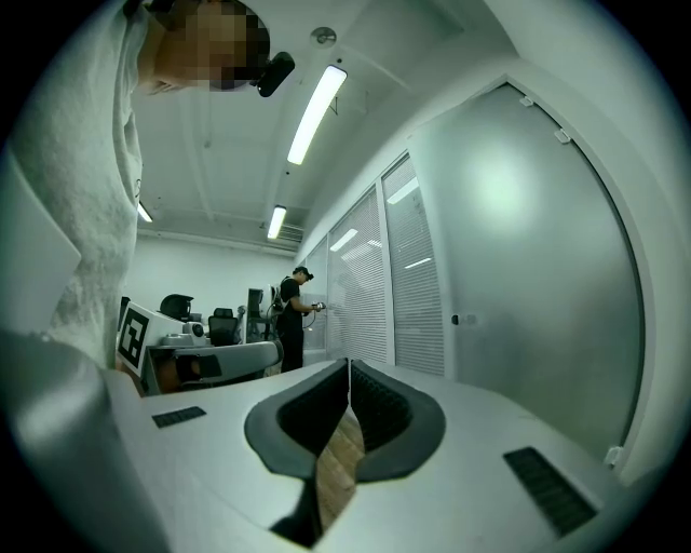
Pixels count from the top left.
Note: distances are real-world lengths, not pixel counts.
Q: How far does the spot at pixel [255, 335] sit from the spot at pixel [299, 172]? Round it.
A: 401 cm
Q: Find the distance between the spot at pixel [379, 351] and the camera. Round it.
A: 121 cm
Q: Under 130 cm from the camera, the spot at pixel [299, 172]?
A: No
